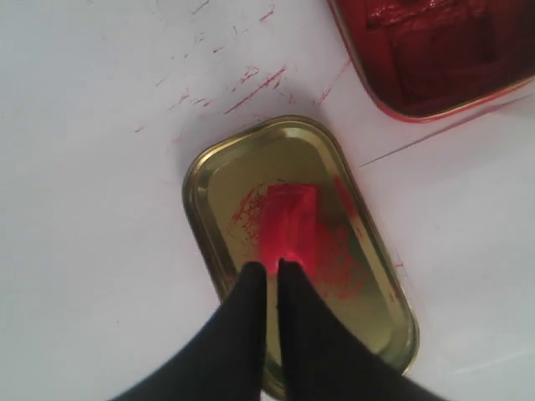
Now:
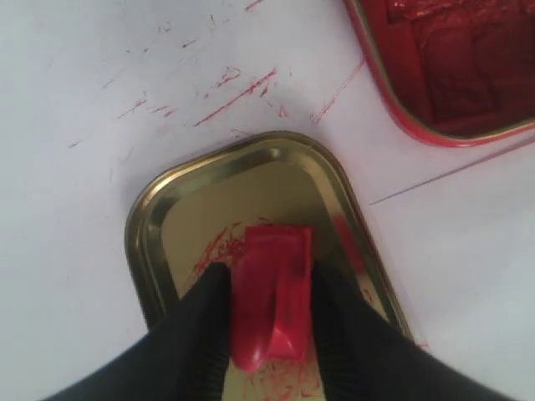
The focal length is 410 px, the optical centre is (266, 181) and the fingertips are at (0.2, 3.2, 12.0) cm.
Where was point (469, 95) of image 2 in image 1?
[429, 83]
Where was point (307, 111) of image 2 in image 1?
[310, 99]
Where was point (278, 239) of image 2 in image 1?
[291, 194]
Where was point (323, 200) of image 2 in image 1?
[324, 165]
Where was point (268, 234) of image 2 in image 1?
[284, 191]
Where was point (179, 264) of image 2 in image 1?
[221, 215]
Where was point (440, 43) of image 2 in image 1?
[407, 43]
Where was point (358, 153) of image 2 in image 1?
[349, 129]
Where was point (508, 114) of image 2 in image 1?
[458, 96]
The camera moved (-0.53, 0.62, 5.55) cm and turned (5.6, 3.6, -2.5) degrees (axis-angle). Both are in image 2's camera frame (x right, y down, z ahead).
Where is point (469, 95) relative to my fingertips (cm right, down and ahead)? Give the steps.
In image 1: (429, 83)
Lens distortion: small
With the camera's turn undone = (429, 83) rotated by (-5.6, -3.6, 2.5) degrees = (400, 133)
Parallax in x = 400 - 469 = -69 px
Pixels from centre = 400 - 266 = 134 px
Depth = (focal length * move right - pixels from centre * move ahead) / parallax = (410 * (-0.53) - 134 * 5.55) / (-69) = (-217.3 - 743.7) / (-69) = -961 / (-69) = 13.9 cm
Right of the camera = (x - centre x) * depth / focal length = (469 - 266) * 13.9 / 410 = 6.9 cm
Down from the camera = (y - centre y) * depth / focal length = (95 - 181) * 13.9 / 410 = -2.9 cm
Offset = (right, down, depth) - fingertips = (6.9, -2.9, 13.9) - (0.2, 3.2, 12.0) = (6.7, -6.1, 1.9) cm
Would the fingertips close on that exact spot? no
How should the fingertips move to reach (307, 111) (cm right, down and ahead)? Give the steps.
In image 1: (310, 99)
Lens distortion: small
With the camera's turn undone = (310, 99) rotated by (-5.6, -3.6, 2.5) degrees = (286, 142)
Parallax in y = 142 - 111 = 31 px
Pixels from centre = 142 - 181 = -39 px
Depth = (focal length * move down - pixels from centre * move ahead) / parallax = (410 * 0.62 - (-39) * 5.55) / 31 = (254.2 - (-216.45)) / 31 = 470.65 / 31 = 15.2 cm
Right of the camera = (x - centre x) * depth / focal length = (307 - 266) * 15.2 / 410 = 1.5 cm
Down from the camera = (y - centre y) * depth / focal length = (111 - 181) * 15.2 / 410 = -2.6 cm
Offset = (right, down, depth) - fingertips = (1.5, -2.6, 15.2) - (0.2, 3.2, 12.0) = (1.3, -5.8, 3.2) cm
Would the fingertips close on that exact spot? no
